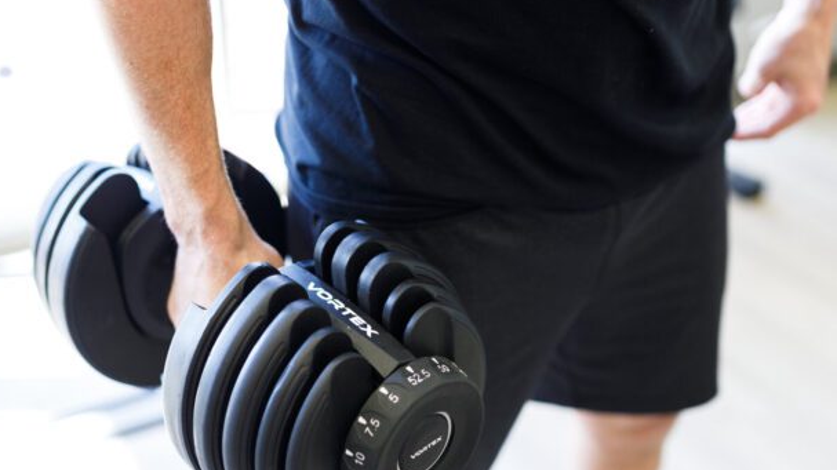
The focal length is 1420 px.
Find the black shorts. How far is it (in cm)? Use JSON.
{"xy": [578, 306], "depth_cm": 120.0}
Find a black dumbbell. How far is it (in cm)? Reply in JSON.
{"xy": [275, 353], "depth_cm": 95.0}
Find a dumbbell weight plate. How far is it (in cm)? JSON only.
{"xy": [229, 371], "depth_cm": 96.1}
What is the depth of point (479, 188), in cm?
106.9
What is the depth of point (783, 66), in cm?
127.3
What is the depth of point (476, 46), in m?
1.009
